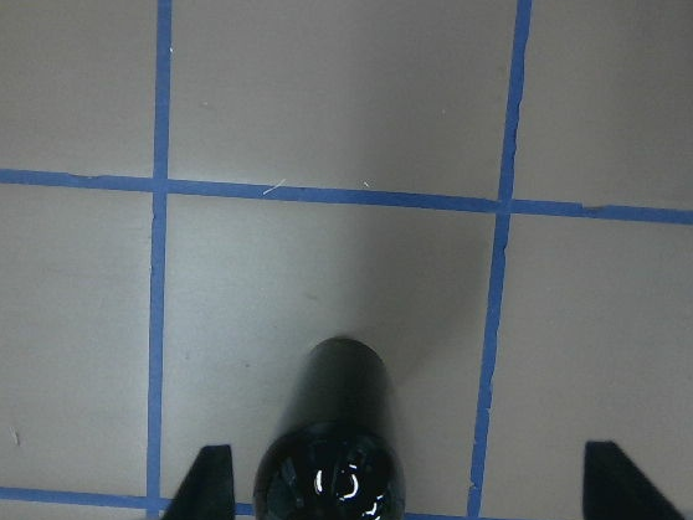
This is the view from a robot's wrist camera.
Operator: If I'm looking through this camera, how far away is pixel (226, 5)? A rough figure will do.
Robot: 39 centimeters.
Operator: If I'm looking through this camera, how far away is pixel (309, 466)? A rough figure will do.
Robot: 26 centimeters.
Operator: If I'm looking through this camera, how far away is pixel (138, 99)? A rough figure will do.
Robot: 40 centimeters.
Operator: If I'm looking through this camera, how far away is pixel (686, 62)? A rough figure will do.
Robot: 38 centimeters.
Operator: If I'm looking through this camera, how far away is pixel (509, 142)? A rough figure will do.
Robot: 39 centimeters.
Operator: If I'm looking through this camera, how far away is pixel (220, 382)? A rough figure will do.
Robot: 43 centimeters.
